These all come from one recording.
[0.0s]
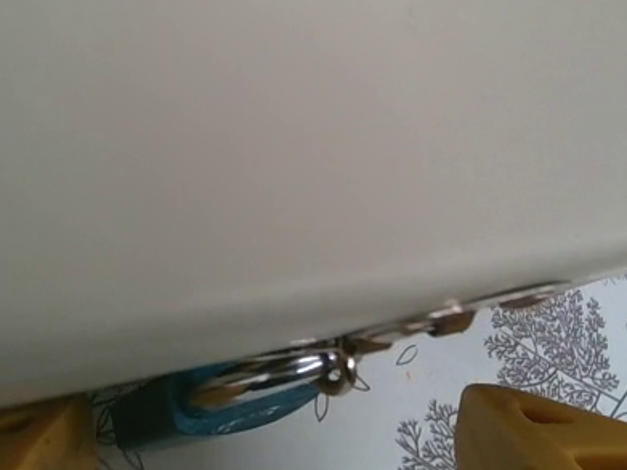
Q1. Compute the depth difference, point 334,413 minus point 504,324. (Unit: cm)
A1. -3.7 cm

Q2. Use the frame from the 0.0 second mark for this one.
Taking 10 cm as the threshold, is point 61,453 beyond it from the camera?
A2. no

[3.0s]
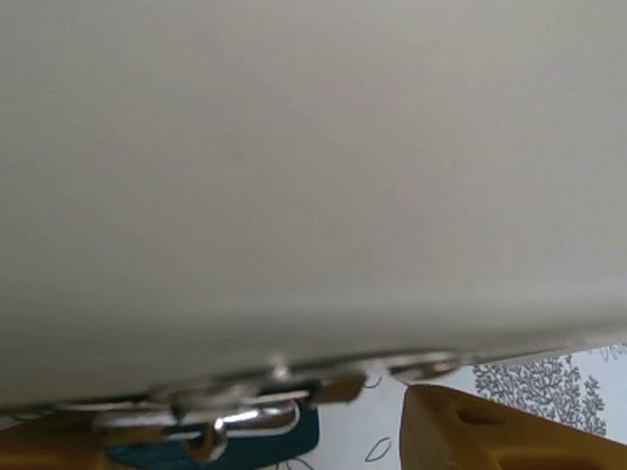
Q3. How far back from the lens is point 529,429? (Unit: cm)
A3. 8.0 cm

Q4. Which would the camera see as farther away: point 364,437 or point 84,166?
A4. point 364,437

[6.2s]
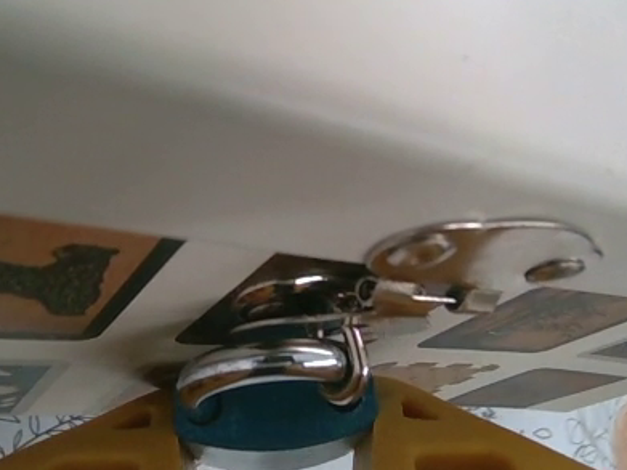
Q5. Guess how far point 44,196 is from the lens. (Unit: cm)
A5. 4.3 cm

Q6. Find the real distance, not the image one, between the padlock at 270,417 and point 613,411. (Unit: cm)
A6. 20.9 cm

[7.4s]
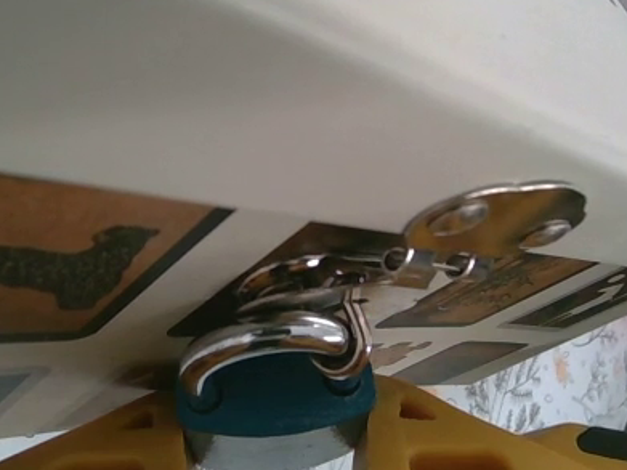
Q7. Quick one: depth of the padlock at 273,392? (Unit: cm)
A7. 8.0 cm

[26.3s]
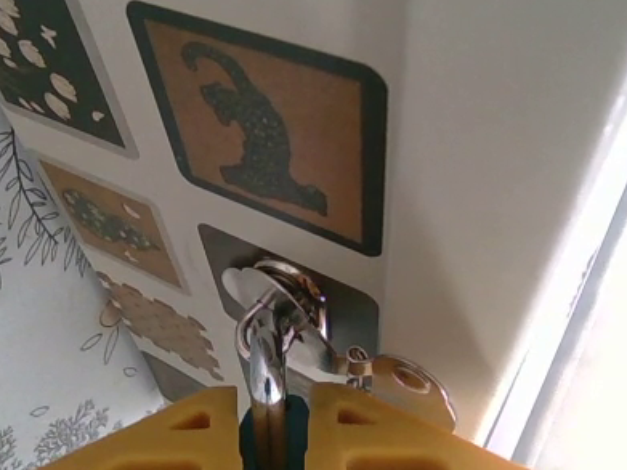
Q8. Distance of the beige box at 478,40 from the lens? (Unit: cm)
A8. 5.2 cm

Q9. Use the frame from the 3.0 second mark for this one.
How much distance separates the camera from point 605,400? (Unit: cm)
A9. 17.6 cm

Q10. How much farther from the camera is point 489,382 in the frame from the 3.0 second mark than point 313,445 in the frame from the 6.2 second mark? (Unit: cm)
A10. 7.7 cm

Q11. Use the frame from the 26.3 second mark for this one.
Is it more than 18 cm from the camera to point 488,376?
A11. no

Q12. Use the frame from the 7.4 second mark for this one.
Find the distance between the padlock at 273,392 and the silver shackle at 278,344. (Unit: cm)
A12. 1.1 cm

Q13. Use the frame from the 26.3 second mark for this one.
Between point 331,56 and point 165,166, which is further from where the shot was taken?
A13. point 165,166

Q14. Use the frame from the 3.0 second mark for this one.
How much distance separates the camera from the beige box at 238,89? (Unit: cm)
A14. 4.0 cm

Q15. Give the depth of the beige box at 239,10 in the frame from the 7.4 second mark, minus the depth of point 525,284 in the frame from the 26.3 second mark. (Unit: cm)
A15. -3.2 cm

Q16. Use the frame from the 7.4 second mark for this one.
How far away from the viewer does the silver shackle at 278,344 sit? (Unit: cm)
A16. 7.3 cm

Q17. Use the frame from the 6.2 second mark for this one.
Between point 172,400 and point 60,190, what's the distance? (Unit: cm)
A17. 5.0 cm

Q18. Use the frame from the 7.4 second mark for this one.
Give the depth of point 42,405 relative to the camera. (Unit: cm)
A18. 8.9 cm

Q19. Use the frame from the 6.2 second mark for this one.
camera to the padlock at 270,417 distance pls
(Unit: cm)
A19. 7.9 cm

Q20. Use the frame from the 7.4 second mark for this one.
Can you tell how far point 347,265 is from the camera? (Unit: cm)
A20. 7.3 cm

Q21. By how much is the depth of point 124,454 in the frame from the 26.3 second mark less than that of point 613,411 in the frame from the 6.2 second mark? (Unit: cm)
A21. 17.5 cm

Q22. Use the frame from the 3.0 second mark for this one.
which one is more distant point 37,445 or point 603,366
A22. point 603,366

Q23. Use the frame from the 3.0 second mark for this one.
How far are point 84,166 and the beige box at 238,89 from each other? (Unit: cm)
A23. 1.1 cm

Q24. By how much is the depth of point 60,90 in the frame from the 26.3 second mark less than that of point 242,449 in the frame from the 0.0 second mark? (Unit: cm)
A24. 2.9 cm

